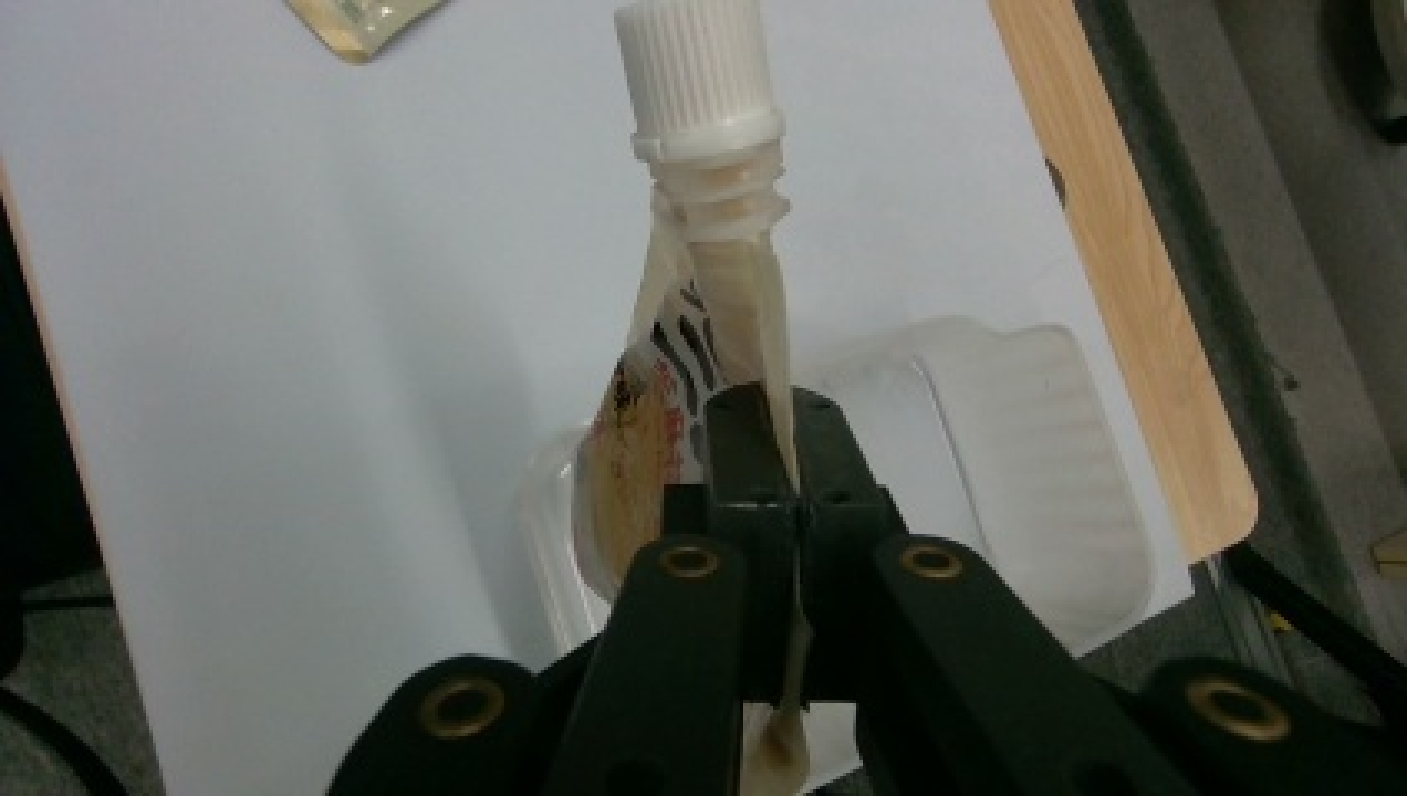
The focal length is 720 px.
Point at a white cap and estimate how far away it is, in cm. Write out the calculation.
Pixel: (691, 41)
Opposite edges: (632, 85), (763, 65)
Size in the image = √((763 - 632)² + (85 - 65)²) = 133 px
Real size ≈ 1.6 cm
Distance = focal length · real size / size in the image = 720 · 1.6 / 133 = 8.7 cm
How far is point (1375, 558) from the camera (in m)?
1.255
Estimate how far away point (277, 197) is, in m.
0.309
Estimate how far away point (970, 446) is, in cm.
37.0
